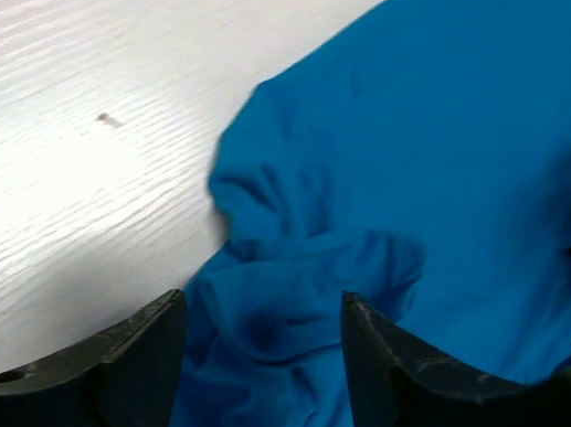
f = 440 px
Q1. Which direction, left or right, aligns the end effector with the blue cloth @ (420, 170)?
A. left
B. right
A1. B.

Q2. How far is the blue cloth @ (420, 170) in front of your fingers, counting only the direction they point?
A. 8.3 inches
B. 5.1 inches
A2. B.

